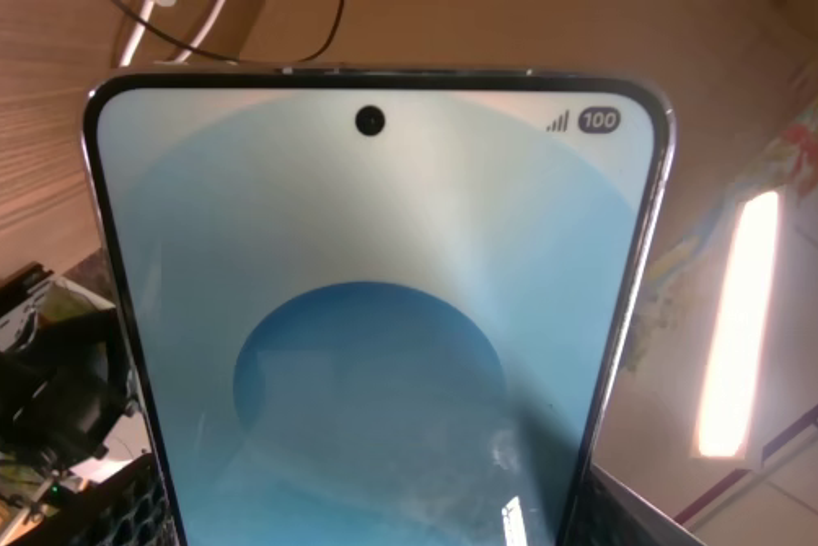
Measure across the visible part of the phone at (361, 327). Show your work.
Real span ~ 7.1 cm
Endpoints: (126, 327), (624, 327)
Span in pixels = 624 - 126 = 498 px
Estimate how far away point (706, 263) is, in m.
2.900
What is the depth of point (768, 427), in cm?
286.5
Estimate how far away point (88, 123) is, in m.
0.064
